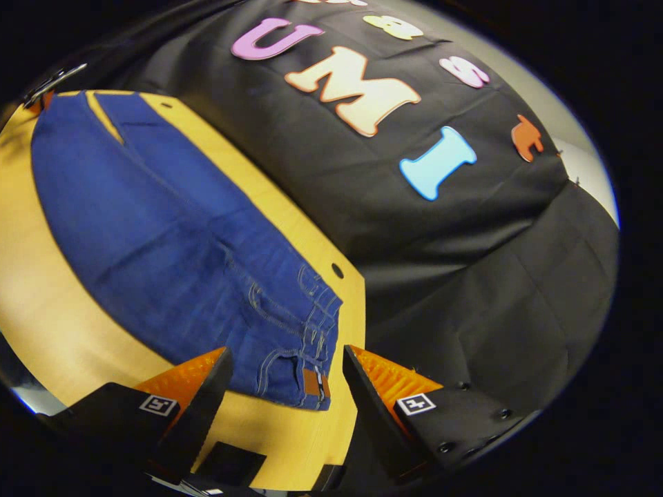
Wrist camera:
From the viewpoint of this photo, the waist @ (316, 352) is 30.4cm away.
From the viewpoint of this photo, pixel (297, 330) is 30.9cm away.
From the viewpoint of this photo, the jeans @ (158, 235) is 20.9cm away.
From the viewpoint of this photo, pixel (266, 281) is 33.6cm away.
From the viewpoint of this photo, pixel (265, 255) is 38.5cm away.
